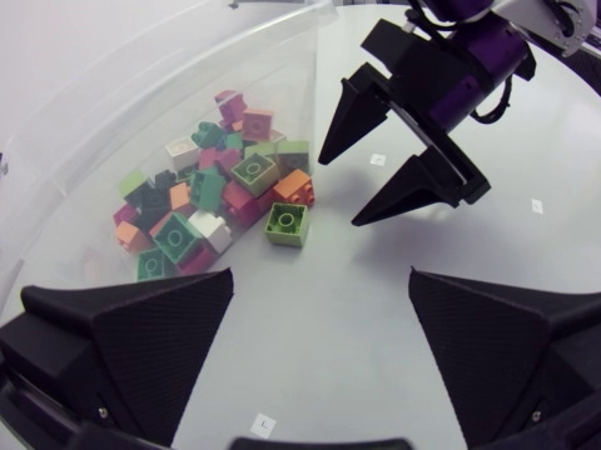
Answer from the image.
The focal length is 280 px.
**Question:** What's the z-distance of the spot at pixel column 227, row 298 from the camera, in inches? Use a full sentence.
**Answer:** Seen from the camera, the spot at pixel column 227, row 298 lies at a depth of 4.0 inches.

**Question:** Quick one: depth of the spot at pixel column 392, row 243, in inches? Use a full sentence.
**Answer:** The camera is separated from the spot at pixel column 392, row 243 by 9.6 inches.

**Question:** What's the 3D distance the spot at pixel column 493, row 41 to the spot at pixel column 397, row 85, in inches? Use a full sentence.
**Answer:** The direct distance between the spot at pixel column 493, row 41 and the spot at pixel column 397, row 85 works out to 3.2 inches.

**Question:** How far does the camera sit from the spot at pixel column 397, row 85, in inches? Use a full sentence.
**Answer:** The depth of the spot at pixel column 397, row 85 is 6.9 inches.

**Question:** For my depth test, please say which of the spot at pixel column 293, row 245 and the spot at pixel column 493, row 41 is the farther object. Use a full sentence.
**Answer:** Seen from the camera, of the spot at pixel column 293, row 245 and the spot at pixel column 493, row 41 the further one is the spot at pixel column 293, row 245.

